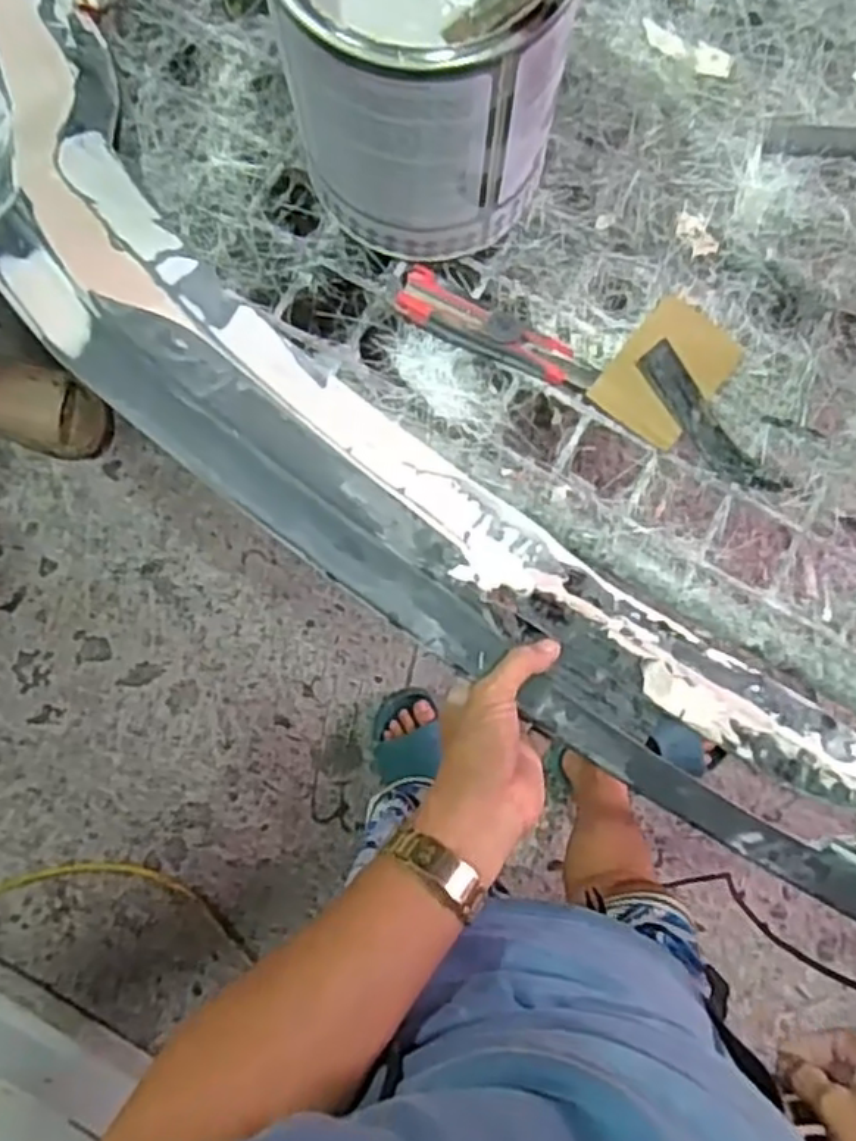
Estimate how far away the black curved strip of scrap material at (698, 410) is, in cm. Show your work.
Opposite edges: (653, 345), (778, 491)
Physical span across the line of sight ≈ 13.0 cm
Span in the image = √((778 − 653)² + (491 − 345)²) = 192 px
Focal length ≈ 890 px
Distance = focal length × physical span ÷ span in the image = 890 × 13.0 ÷ 192 = 60.3 cm
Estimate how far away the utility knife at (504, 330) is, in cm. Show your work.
Opposite edges: (401, 284), (586, 390)
Physical span across the line of sight ≈ 14.5 cm
Span in the image = √((586 − 401)² + (390 − 284)²) = 213 px
Distance = focal length × physical span ÷ span in the image = 890 × 14.5 ÷ 213 = 60.6 cm
